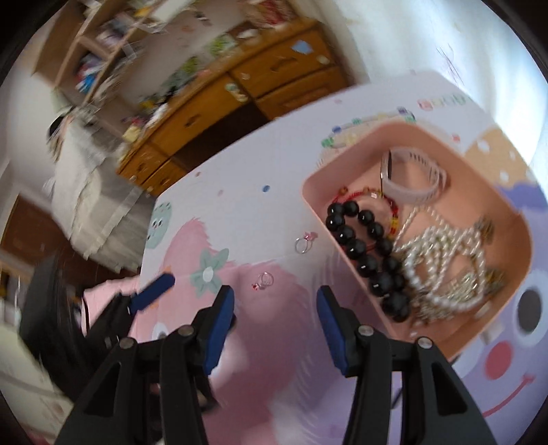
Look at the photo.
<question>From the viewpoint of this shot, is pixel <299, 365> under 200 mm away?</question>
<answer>yes</answer>
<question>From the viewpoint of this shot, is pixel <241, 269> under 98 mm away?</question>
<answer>no</answer>
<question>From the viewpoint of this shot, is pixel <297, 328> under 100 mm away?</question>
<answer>no</answer>
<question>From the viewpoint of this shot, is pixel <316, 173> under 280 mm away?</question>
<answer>yes</answer>
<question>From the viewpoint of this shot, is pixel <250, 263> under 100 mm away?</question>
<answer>no</answer>
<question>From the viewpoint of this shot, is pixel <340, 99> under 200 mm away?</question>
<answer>no</answer>
